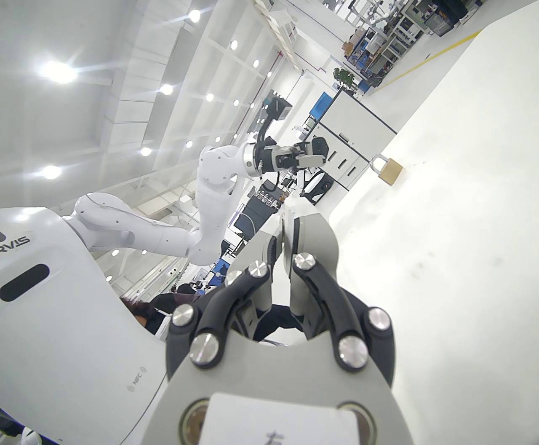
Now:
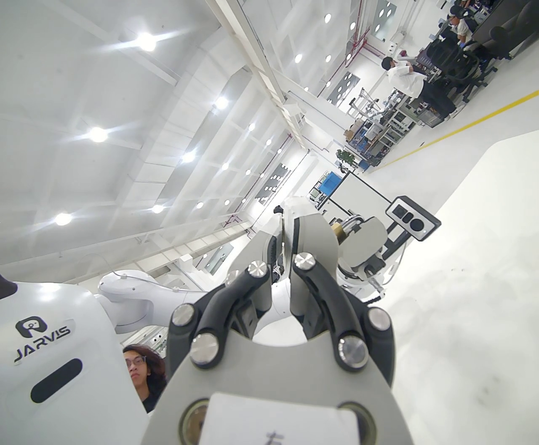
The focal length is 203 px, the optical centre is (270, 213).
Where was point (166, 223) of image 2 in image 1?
[158, 165]
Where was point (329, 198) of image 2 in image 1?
[319, 122]
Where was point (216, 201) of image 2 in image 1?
[206, 139]
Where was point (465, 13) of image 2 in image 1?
out of view
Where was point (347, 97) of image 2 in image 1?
[346, 0]
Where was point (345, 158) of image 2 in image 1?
[343, 78]
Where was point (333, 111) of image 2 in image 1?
[330, 18]
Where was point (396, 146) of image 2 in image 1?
[400, 61]
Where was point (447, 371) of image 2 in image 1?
[387, 254]
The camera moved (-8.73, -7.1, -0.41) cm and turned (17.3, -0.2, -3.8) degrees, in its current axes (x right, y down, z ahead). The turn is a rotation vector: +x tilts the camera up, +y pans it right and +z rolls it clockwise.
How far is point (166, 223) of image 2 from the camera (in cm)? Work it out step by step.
Match in image 1: (158, 165)
Lens distortion: small
With the camera's turn undone = (158, 165) rotated by (-17.3, 0.2, 3.8) degrees = (164, 220)
Shift in y = 220 - 223 = -3 px, too small to triangulate
Depth by eye ~ 461.8 cm
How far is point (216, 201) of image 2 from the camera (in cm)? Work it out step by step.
Match in image 1: (206, 139)
Lens distortion: small
With the camera's turn undone = (206, 139) rotated by (-17.3, 0.2, 3.8) degrees = (213, 200)
Shift in x = 213 - 216 = -3 px, too small to triangulate
Depth by eye ~ 559.4 cm
